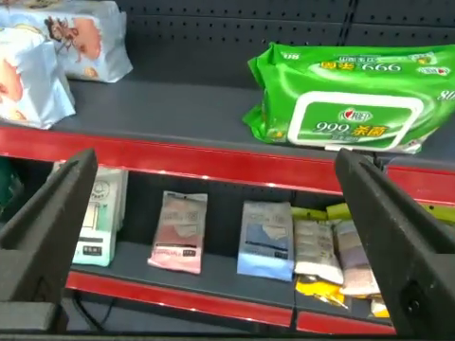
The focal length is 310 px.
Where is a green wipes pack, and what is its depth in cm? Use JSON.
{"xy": [354, 98], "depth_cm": 28.2}
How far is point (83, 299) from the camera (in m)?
1.029
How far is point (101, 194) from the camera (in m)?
0.736
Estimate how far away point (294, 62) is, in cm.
29.5
